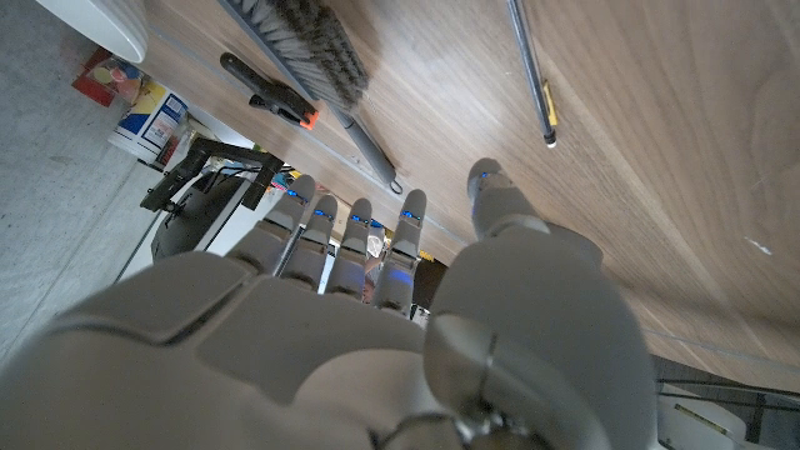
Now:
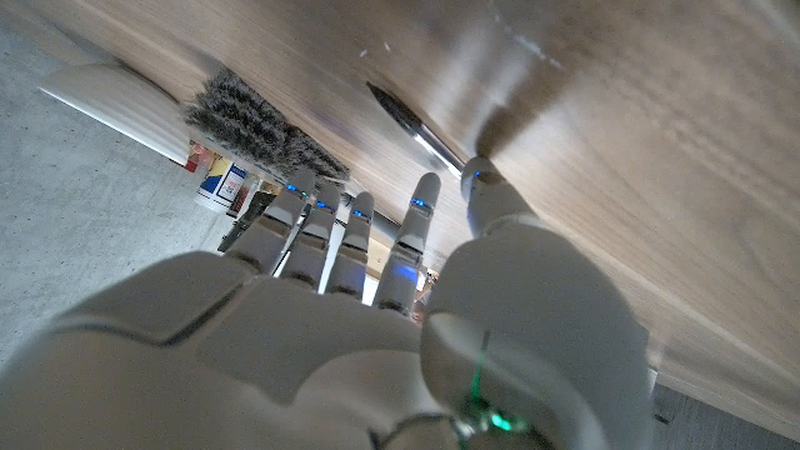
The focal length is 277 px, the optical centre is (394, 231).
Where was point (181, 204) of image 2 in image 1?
[84, 149]
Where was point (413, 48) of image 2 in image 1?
out of view
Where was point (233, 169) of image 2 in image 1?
[164, 109]
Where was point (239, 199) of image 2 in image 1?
[167, 149]
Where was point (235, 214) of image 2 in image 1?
[161, 167]
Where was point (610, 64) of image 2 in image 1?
out of view
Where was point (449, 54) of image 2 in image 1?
out of view
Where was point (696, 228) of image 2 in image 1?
[721, 97]
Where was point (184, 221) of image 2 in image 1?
[86, 172]
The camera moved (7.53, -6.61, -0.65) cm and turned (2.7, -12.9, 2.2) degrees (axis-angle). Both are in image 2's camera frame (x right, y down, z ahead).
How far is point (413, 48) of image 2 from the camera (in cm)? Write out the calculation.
Match in image 1: out of view, so can't triangulate
Estimated depth: about 10.0 cm
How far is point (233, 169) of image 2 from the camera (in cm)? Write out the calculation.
Match in image 1: (164, 109)
Lens distortion: small, but non-square pixels can throw off triangulation
Estimated depth: about 95.6 cm
